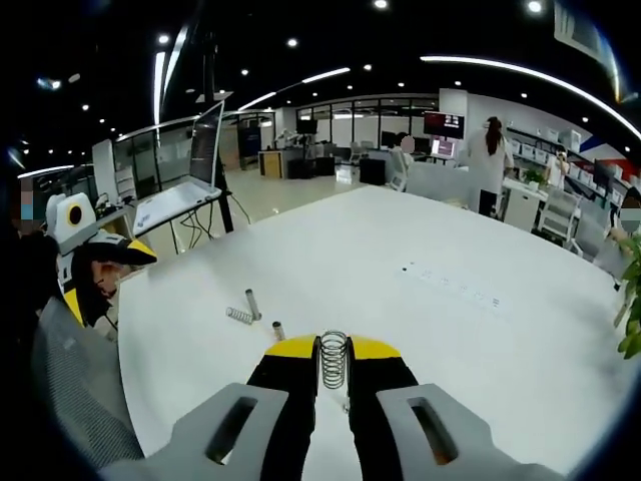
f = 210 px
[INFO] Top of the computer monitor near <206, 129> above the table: 36.2 centimeters
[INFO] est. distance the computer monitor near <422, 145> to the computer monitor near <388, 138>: 93.7 centimeters
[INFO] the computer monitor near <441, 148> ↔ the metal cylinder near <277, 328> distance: 341.9 centimeters
